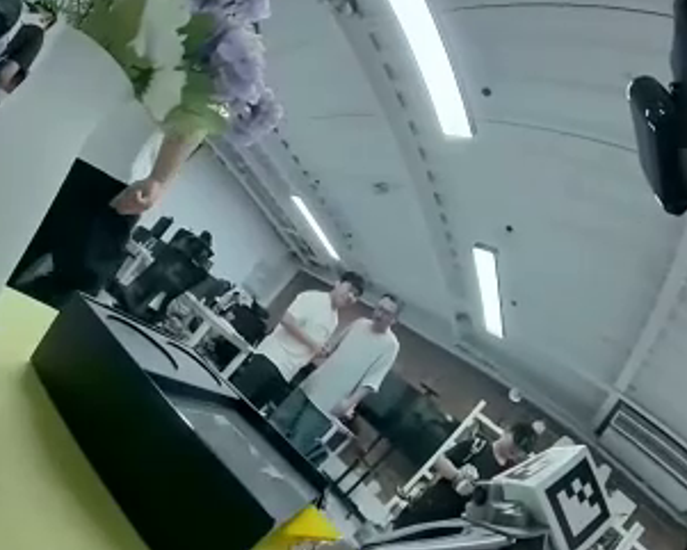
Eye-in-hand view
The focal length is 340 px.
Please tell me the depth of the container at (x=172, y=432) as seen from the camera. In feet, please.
0.6
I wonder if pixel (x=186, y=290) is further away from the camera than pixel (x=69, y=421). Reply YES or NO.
YES.
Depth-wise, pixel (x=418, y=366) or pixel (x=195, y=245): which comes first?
pixel (x=195, y=245)
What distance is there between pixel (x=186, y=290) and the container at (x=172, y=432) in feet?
9.5
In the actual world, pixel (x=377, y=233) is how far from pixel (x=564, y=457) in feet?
16.0
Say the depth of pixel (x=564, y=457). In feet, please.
0.8
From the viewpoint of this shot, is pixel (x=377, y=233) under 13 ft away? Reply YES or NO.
NO.
